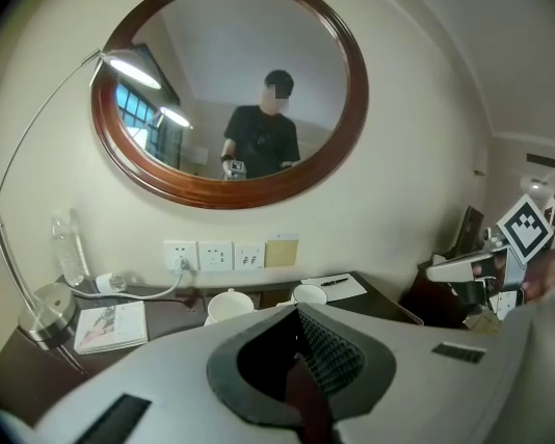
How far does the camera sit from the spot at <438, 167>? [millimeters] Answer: About 618 mm from the camera.
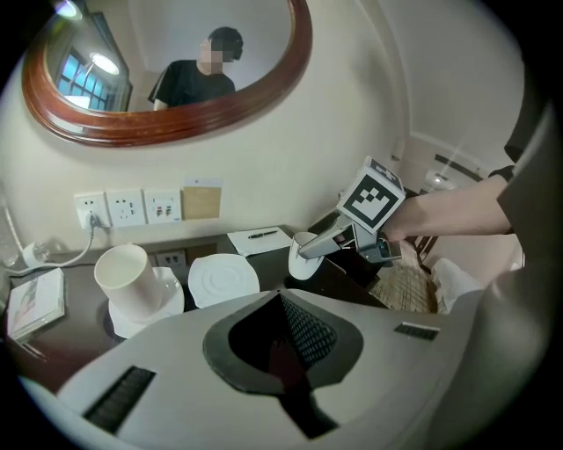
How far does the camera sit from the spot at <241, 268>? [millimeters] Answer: About 295 mm from the camera.
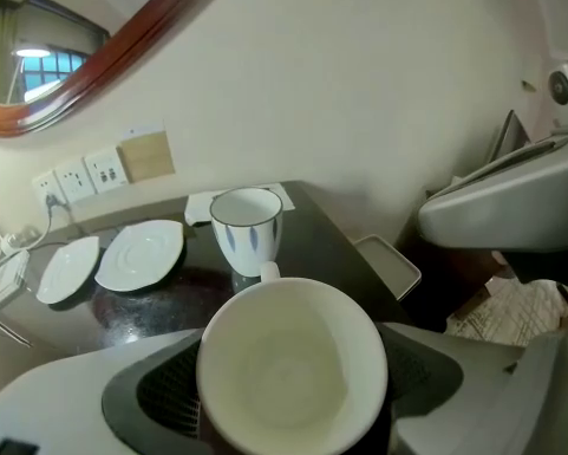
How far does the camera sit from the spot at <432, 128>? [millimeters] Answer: About 489 mm from the camera.
